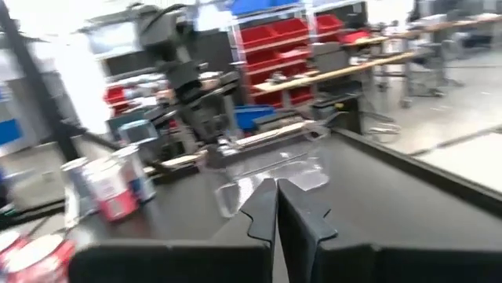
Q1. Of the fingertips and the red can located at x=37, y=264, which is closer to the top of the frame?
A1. the fingertips

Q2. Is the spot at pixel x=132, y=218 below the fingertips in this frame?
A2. yes

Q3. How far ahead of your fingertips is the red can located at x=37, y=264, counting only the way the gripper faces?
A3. 11.2 cm

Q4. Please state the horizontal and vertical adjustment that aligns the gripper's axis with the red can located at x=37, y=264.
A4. 24.1 cm left / 16.1 cm down

